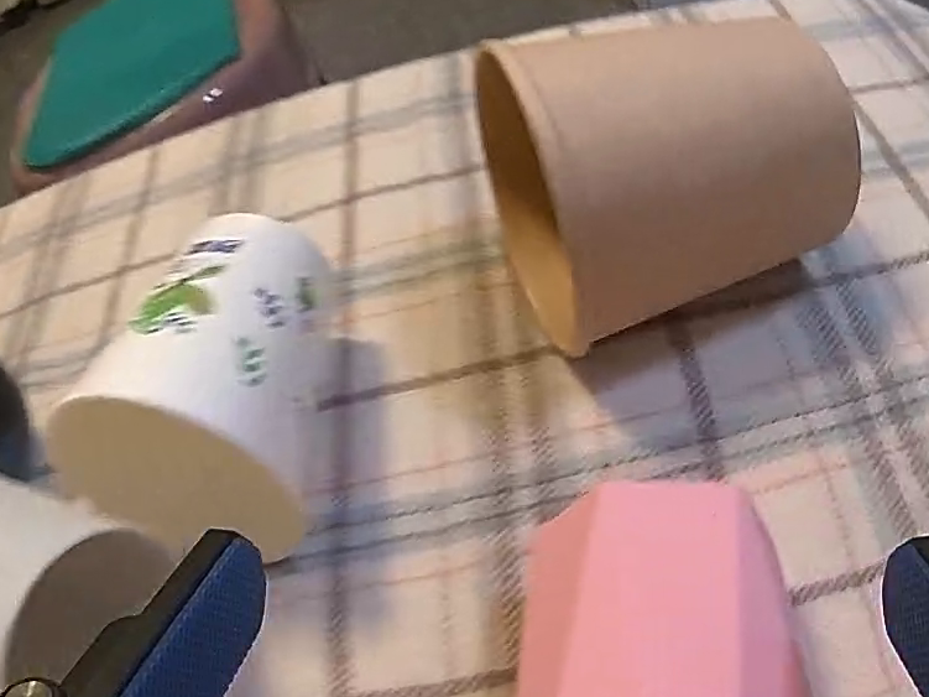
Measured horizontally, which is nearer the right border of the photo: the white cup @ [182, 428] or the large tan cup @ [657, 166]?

The large tan cup.

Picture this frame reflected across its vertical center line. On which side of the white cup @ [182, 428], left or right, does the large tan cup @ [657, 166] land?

Left.

